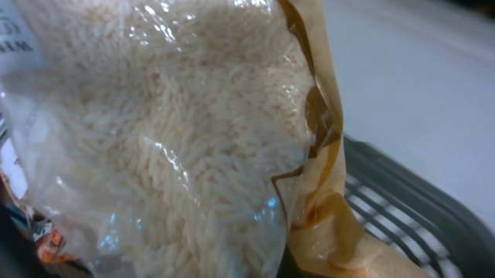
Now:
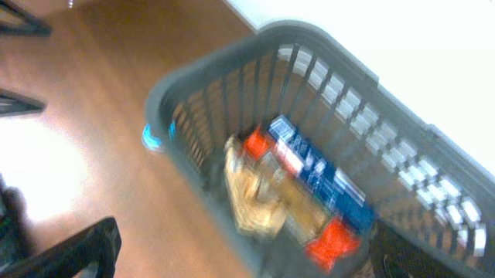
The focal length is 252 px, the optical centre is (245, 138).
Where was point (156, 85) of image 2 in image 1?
out of view
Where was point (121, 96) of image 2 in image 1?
out of view
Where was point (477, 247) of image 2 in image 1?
out of view
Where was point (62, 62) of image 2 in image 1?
out of view
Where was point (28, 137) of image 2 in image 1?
out of view
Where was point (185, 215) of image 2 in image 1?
out of view
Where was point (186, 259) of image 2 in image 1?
out of view
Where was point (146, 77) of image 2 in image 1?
hidden
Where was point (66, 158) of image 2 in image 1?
out of view
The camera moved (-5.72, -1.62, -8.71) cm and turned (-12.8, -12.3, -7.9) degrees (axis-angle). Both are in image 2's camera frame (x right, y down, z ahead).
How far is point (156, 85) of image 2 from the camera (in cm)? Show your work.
Match in image 1: out of view, so can't triangulate
Depth ≈ 32.6 cm
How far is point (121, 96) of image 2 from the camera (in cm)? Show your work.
Match in image 1: out of view, so can't triangulate
Depth ≈ 63.9 cm
